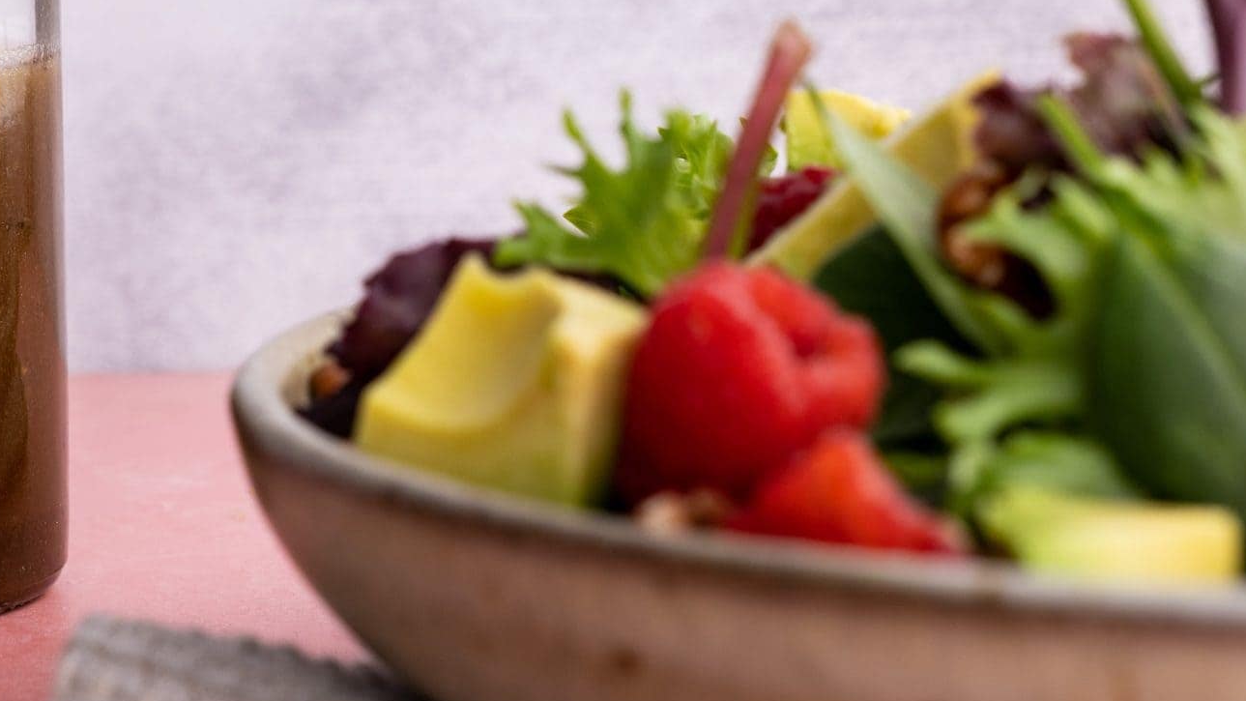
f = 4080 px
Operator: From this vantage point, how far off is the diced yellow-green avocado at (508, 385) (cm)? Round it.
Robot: 45 centimeters
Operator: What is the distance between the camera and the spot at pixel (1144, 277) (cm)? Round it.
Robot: 43 centimeters
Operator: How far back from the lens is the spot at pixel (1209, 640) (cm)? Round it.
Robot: 39 centimeters
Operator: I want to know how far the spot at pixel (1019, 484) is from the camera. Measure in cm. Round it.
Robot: 43 centimeters
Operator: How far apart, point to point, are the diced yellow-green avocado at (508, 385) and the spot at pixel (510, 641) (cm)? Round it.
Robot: 3 centimeters
